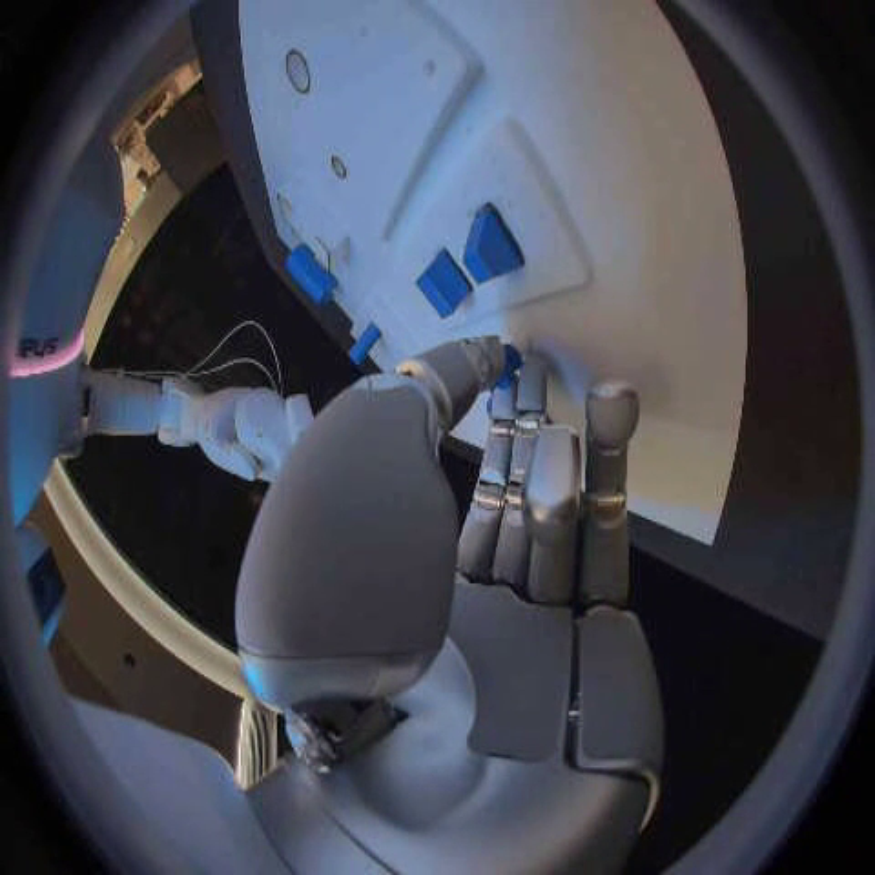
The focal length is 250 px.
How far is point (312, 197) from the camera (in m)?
0.134
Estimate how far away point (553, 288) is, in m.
0.079
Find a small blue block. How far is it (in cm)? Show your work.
Position in the image: (445, 283)
Opposite edges: (429, 268), (460, 299)
Span in the image = √((460 - 429)² + (299 - 268)²) = 44 px
Actual span ≈ 1.8 cm
Depth = focal length × actual span / span in the image = 250 × 1.8 / 44 = 10.2 cm
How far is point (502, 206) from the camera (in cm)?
7.0
